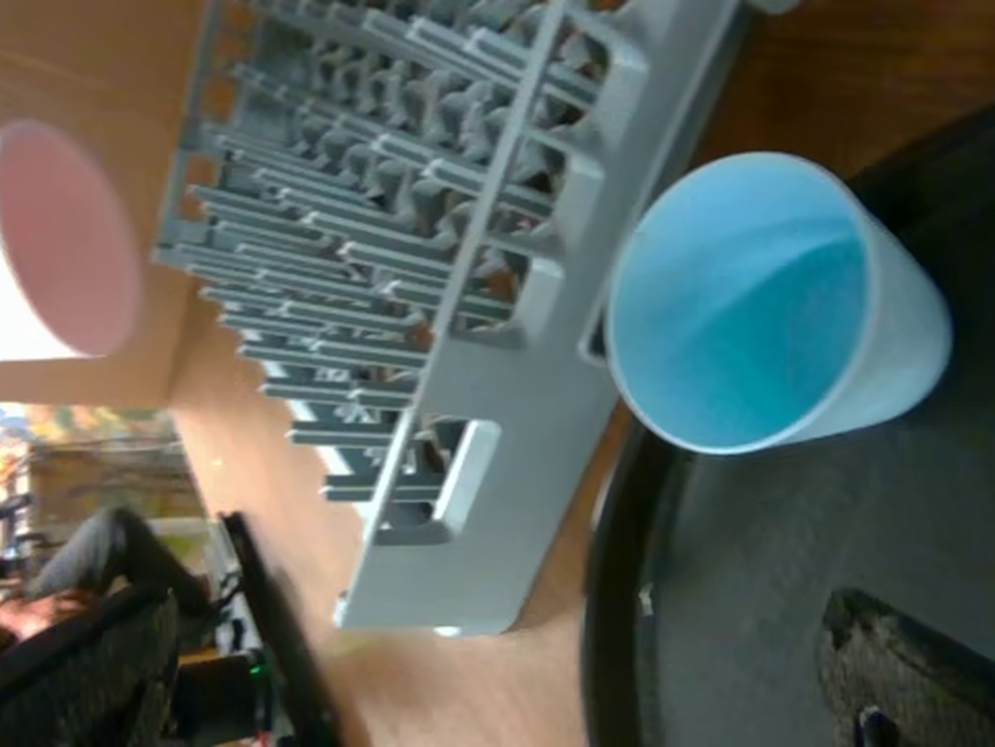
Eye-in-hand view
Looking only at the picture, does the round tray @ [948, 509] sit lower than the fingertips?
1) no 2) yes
1)
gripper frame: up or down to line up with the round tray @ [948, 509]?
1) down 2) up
1)
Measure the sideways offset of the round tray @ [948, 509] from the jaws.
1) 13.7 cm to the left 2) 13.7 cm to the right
2)
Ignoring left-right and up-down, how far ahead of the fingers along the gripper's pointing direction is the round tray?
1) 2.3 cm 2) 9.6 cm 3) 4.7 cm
2)
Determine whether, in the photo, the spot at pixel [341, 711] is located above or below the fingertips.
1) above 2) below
2)
